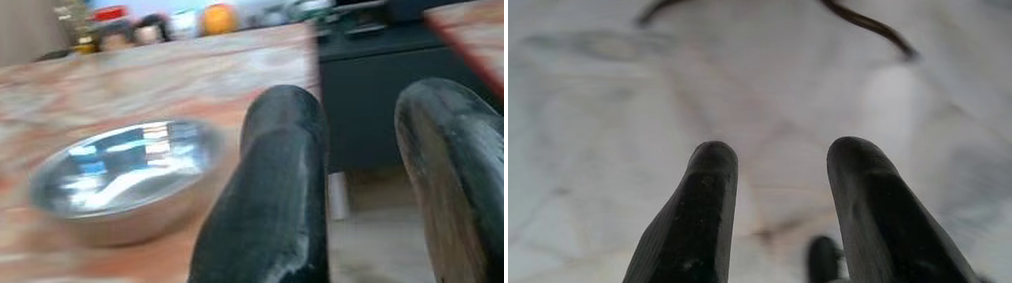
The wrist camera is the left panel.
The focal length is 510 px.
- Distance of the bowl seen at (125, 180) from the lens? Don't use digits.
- thirty-nine centimetres
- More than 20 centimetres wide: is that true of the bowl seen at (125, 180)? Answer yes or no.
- no
